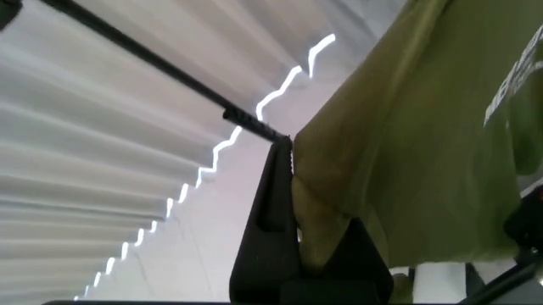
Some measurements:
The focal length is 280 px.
**Question:** Please report the distance between the lens and the point at x=28, y=281.
[A] 37 cm
[B] 171 cm
[C] 80 cm
**Answer:** [B]

**Question:** Is it the point at x=284, y=130 or the point at x=75, y=42 that's closer to the camera?
[A] the point at x=284, y=130
[B] the point at x=75, y=42
**Answer:** [B]

**Question:** how much behind the point at x=104, y=146 is the point at x=28, y=244
[A] 21 cm
[B] 44 cm
**Answer:** [A]

**Question:** What is the range offset of the point at x=278, y=126 behind the point at x=100, y=141?
[A] 11 cm
[B] 24 cm
**Answer:** [B]

**Question:** What distance separates the point at x=278, y=126 from the point at x=100, y=141?
[A] 173 cm
[B] 43 cm
[C] 87 cm
[D] 22 cm
**Answer:** [C]

**Question:** Report the point-to-point distance between the point at x=75, y=42 and the point at x=28, y=244.
[A] 60 cm
[B] 252 cm
[C] 517 cm
[D] 123 cm
**Answer:** [D]

